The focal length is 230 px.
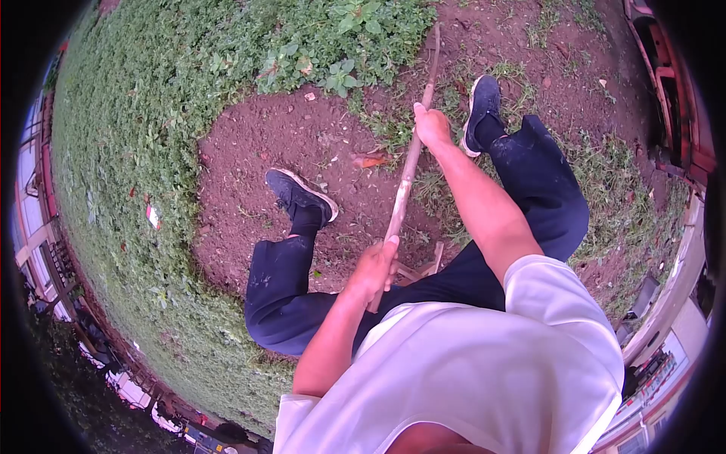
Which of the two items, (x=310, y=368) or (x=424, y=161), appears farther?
(x=424, y=161)

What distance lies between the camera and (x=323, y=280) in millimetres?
927

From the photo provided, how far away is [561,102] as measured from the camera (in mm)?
544

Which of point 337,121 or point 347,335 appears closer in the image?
point 347,335

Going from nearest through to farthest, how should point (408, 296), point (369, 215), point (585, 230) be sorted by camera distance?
point (585, 230)
point (408, 296)
point (369, 215)

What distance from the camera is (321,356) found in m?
0.332

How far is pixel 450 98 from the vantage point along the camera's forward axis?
1.895ft

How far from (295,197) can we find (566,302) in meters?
0.677

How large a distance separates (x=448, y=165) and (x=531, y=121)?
255 millimetres

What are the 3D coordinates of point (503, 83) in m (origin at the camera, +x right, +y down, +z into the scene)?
(0.442, -0.462, 0.559)

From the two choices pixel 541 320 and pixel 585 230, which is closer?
pixel 541 320

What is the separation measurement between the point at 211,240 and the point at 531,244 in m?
1.179

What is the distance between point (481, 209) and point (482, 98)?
43.4 cm

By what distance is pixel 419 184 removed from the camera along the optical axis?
731mm

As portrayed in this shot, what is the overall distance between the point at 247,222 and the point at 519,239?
2.890 ft

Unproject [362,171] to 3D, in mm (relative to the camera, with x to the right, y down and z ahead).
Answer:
(-19, -170, 730)

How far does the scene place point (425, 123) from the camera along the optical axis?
0.428 metres

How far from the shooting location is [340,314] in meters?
0.359

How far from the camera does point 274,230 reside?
827 millimetres

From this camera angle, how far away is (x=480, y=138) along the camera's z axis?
0.556 meters

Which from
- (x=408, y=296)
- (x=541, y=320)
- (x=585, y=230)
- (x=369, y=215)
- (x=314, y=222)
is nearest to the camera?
(x=541, y=320)

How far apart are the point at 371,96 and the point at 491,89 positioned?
373mm

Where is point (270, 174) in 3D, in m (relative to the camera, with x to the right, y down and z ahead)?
(-0.314, -0.162, 0.682)
